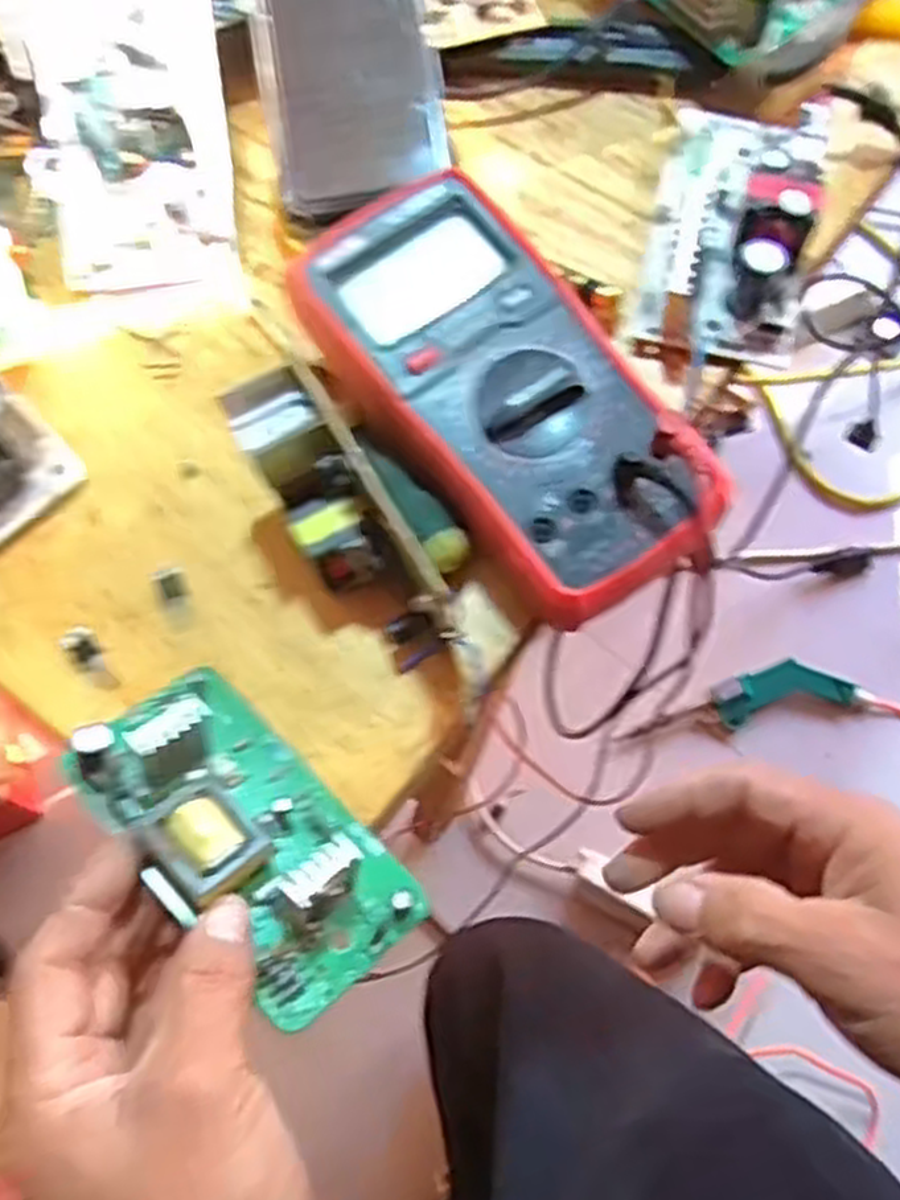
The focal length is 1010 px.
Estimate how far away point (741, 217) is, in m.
0.417
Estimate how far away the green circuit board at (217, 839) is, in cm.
34.6
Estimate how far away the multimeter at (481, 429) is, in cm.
38.2
